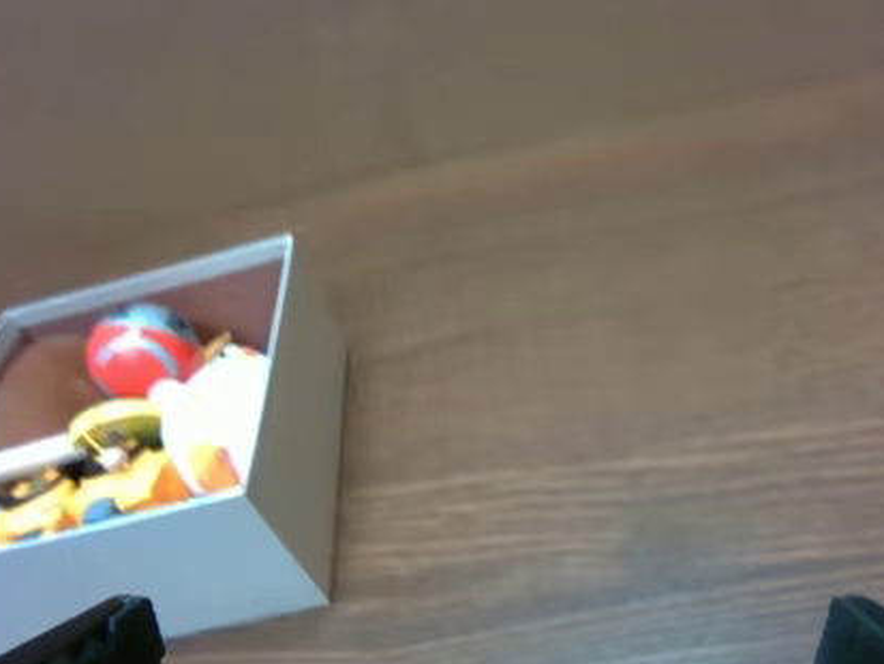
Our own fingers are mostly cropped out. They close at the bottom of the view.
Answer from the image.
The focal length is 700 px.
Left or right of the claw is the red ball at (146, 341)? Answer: Left.
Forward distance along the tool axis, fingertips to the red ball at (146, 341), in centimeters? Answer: Approximately 27.9 cm.
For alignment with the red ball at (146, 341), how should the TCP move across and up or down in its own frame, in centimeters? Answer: Left by 18.3 cm, then down by 6.5 cm.
